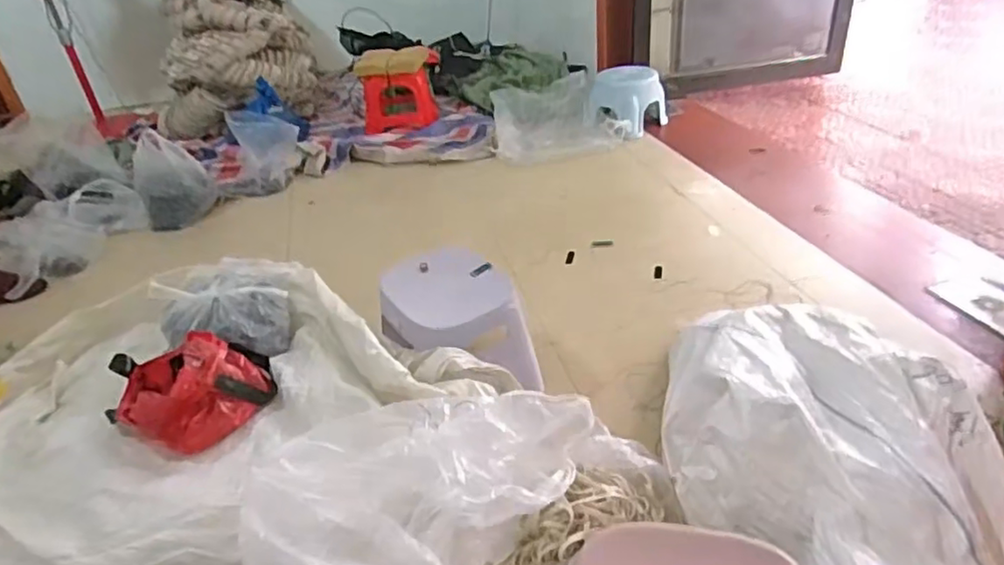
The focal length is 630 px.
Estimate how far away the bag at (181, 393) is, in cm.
104.3
